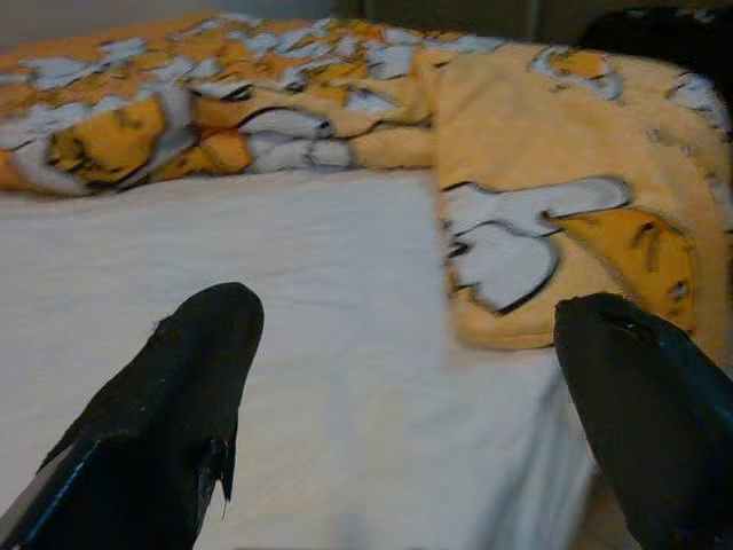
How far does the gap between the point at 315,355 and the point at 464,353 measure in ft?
0.349

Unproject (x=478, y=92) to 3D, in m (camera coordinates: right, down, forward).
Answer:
(0.124, -0.212, 0.535)

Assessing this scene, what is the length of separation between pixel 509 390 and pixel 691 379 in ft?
0.821

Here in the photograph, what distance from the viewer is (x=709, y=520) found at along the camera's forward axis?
0.060 metres

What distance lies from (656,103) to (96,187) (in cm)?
74.7

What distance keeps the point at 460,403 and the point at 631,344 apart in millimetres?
241

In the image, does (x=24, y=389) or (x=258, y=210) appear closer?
(x=24, y=389)

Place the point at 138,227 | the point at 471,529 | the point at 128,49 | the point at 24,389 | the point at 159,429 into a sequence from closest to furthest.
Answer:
the point at 159,429 → the point at 471,529 → the point at 24,389 → the point at 138,227 → the point at 128,49

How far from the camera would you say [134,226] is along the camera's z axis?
1.567ft

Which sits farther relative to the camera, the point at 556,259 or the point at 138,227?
the point at 138,227

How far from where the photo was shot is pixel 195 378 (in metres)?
0.069

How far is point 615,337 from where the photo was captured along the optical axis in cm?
8.1

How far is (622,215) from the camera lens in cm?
40.2

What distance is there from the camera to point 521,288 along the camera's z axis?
0.339 metres

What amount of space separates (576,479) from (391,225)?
264mm

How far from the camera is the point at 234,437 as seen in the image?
0.278 feet

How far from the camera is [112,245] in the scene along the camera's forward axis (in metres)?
0.453

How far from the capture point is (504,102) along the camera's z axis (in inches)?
20.85

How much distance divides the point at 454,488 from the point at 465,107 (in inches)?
15.80

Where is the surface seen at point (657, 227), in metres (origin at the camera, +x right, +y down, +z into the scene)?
(0.247, -0.043, 0.399)

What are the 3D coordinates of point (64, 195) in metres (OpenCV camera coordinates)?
(-0.345, -0.092, 0.525)

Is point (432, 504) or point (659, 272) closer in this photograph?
point (432, 504)

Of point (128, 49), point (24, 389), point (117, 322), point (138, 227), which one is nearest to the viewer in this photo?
point (24, 389)
